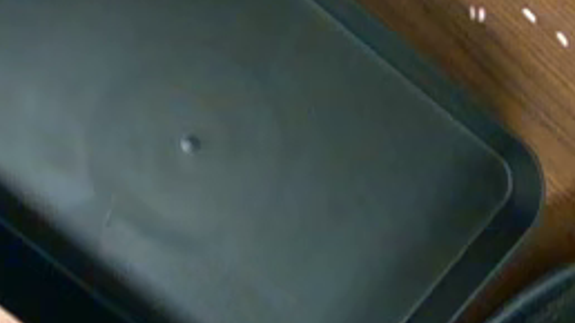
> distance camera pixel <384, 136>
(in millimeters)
326 millimeters.
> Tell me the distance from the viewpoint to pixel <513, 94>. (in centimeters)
31.3 centimeters, roughly.
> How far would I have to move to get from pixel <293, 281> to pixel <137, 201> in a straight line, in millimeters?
Approximately 80 millimeters.
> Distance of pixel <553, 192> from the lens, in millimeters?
Approximately 310 millimeters.
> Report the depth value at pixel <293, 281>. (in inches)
Its depth is about 13.3 inches.
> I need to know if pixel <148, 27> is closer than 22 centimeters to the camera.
Nope
